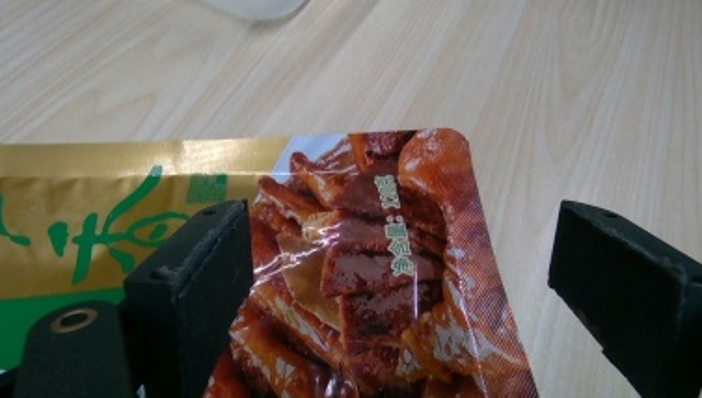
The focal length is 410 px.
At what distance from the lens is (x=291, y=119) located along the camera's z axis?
6.82 inches

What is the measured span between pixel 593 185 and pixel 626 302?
0.116m

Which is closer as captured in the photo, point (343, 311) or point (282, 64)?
point (343, 311)

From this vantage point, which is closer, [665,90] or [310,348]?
[310,348]

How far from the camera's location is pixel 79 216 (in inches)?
5.50

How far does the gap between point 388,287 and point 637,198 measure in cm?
12.1

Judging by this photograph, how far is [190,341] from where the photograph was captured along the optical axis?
0.070m

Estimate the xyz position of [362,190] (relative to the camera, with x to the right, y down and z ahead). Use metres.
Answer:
(0.004, -0.003, 0.150)

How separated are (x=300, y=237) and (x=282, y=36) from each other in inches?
4.39

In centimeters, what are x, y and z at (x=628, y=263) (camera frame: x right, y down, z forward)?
(5.0, 1.1, 7.0)

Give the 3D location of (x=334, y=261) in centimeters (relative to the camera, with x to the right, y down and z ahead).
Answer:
(-0.5, 2.0, 13.3)

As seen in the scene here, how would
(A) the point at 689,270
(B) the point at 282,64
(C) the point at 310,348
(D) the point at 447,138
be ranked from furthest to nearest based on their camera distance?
(B) the point at 282,64 > (D) the point at 447,138 > (C) the point at 310,348 > (A) the point at 689,270

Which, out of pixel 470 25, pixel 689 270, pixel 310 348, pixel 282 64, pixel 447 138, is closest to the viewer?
pixel 689 270

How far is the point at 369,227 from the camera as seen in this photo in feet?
0.461

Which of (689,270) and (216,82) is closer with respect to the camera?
(689,270)

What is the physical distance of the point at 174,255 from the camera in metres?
0.073

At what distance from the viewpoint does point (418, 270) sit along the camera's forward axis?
13.4 centimetres

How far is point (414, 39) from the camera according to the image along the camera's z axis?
204 millimetres

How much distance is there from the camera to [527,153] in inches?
6.87

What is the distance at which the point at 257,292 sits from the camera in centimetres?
12.6

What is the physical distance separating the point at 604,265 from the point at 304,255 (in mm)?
86

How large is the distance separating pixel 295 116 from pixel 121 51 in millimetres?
86

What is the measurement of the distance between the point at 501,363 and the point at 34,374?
0.116 meters
